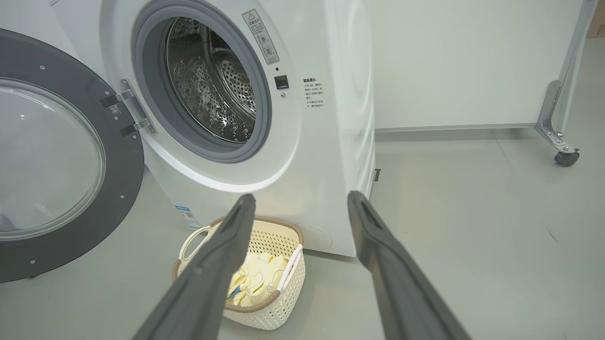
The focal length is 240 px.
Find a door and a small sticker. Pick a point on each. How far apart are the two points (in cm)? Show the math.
Door: at (128, 188), depth ≈ 55.7 cm
Small sticker: at (115, 109), depth ≈ 51.4 cm
Difference across the image ≈ 17.8 cm
Depth difference = 55.7 − 51.4 = 4.3 cm
Distance = √(difference across the image² + depth difference²) = √(17.8² + 4.3²) = 18.3 cm
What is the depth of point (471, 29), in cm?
74.9
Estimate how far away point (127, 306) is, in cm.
63.7
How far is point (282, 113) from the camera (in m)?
0.434
